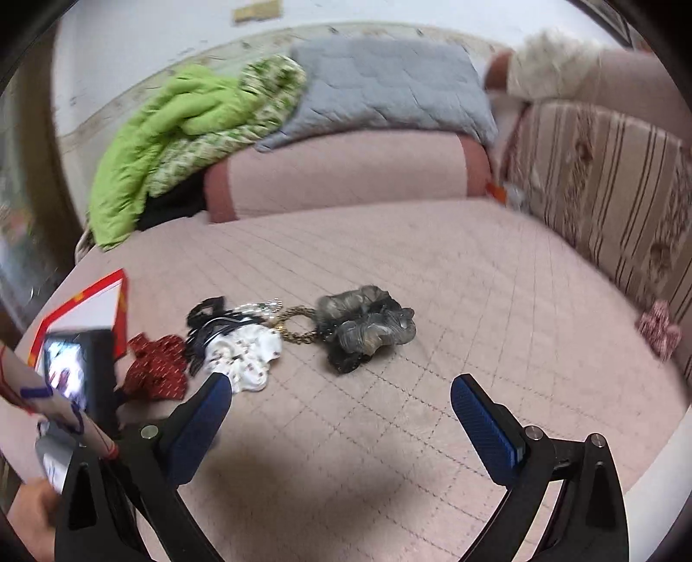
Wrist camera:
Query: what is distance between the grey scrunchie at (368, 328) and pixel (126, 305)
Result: 16.9 inches or so.
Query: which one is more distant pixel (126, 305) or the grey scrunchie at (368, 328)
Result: Pixel (126, 305) is further away.
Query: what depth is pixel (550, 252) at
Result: The depth is 15.5 inches.
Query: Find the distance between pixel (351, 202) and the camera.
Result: Around 25.4 inches.
